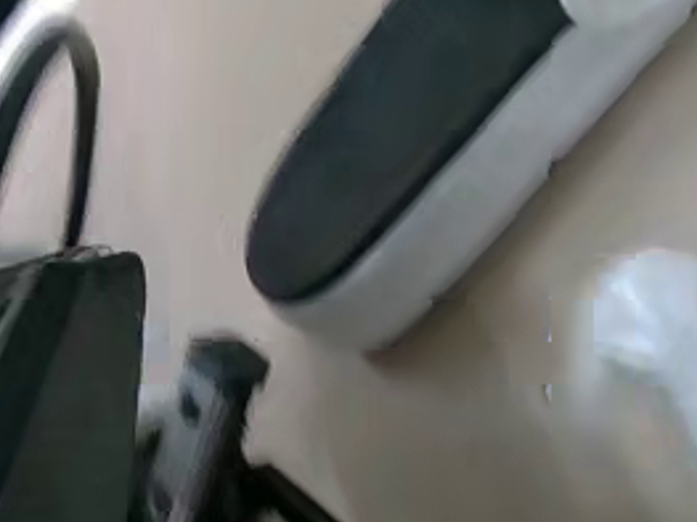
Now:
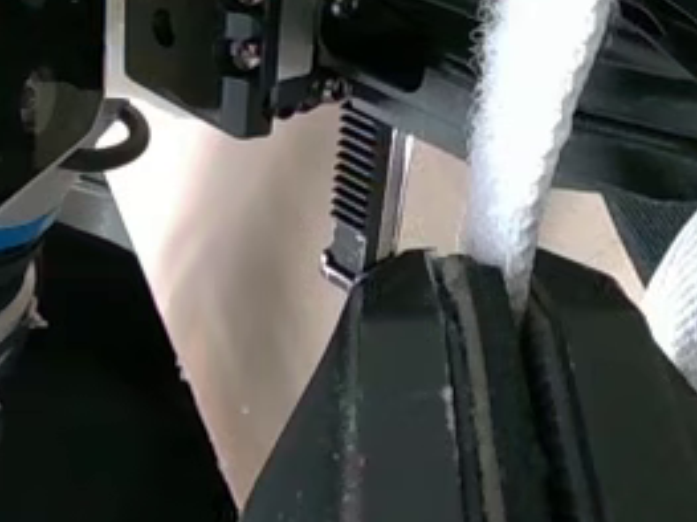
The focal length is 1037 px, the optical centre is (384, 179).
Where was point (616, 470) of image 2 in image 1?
on the gripper
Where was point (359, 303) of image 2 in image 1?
on the gripper
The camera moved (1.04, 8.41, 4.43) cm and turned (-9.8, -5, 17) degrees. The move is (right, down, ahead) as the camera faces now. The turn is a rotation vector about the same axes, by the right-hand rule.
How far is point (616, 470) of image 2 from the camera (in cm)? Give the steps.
Same point in image 1: it moves with the camera, so can't triangulate
Depth ≈ 6.2 cm
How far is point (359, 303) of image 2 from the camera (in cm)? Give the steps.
Same point in image 1: it moves with the camera, so can't triangulate
Depth ≈ 7.6 cm
